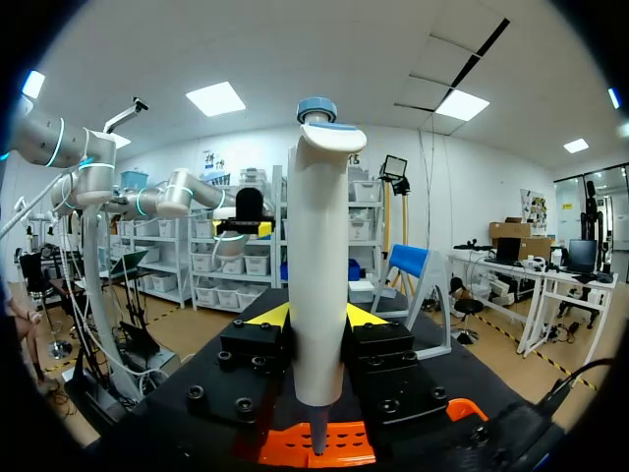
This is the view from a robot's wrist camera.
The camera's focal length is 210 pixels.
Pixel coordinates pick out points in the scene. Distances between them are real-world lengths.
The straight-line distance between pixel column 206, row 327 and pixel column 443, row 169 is 12.6 feet.
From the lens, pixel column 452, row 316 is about 6.7 feet away.
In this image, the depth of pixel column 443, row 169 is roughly 8.8 feet.
